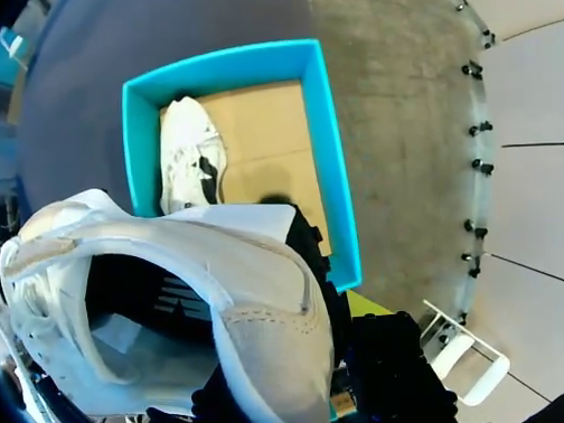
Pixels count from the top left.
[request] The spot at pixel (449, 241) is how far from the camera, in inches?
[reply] It's about 54.1 in away.
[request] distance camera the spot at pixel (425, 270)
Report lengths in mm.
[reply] About 1388 mm from the camera.
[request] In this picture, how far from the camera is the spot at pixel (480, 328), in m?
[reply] It's roughly 1.213 m from the lens.
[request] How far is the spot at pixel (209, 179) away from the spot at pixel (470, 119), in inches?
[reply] I get 72.9 in.
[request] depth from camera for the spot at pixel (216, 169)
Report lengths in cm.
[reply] I'd estimate 38.3 cm.
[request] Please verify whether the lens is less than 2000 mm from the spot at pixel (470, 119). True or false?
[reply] True
